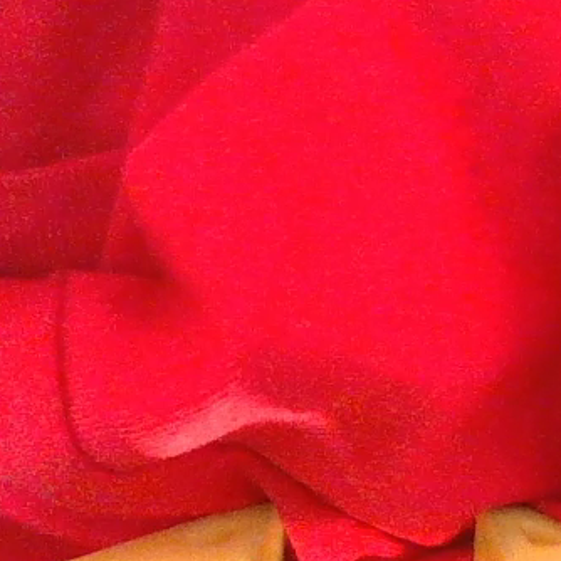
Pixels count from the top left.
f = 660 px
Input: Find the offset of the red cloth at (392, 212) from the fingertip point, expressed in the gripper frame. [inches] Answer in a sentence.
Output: The fingertips will meet the red cloth at (392, 212) after a gripper-frame move of 0.0 inches right, 1.7 inches up and 0.0 inches forward.
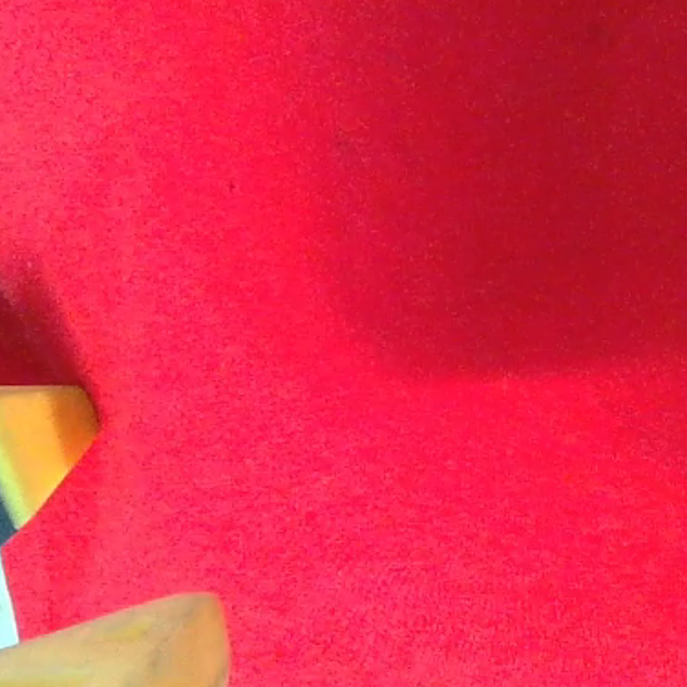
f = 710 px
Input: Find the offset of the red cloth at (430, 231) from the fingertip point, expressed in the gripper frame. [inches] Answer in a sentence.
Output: The fingertips will meet the red cloth at (430, 231) after a gripper-frame move of 0.2 inches left, 1.3 inches up and 2.8 inches forward.
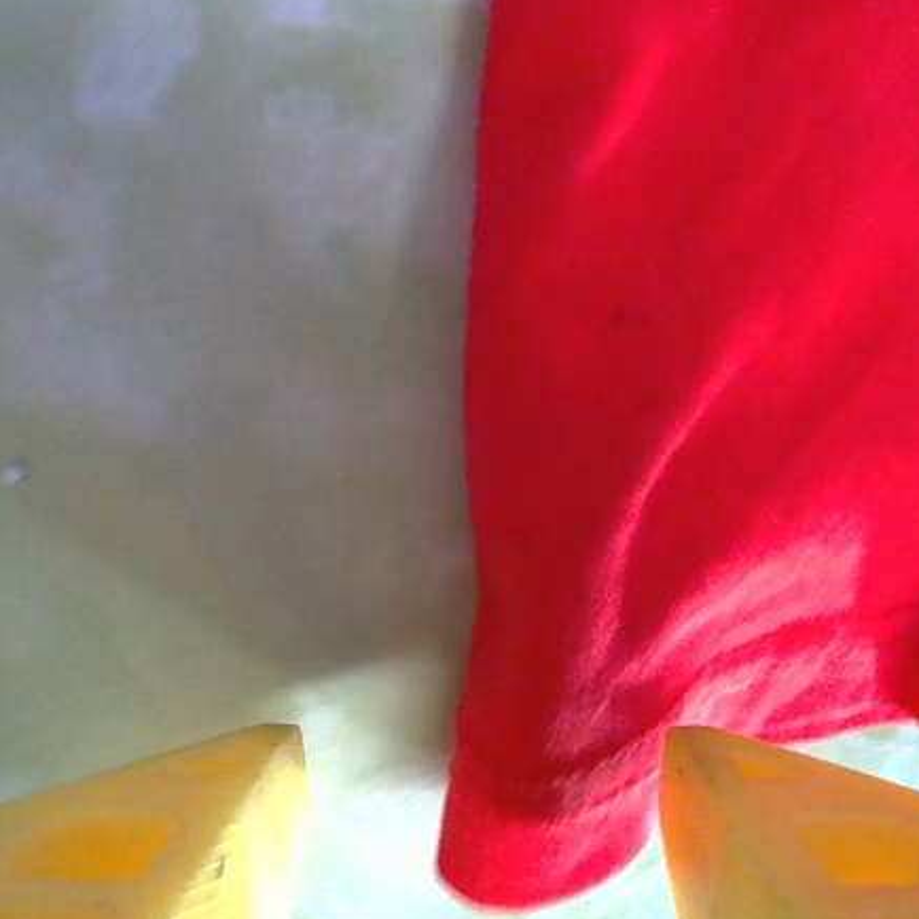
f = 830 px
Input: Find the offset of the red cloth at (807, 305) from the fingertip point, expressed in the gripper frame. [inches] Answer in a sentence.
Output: The fingertips will meet the red cloth at (807, 305) after a gripper-frame move of 1.5 inches right, 1.5 inches up and 1.2 inches forward.
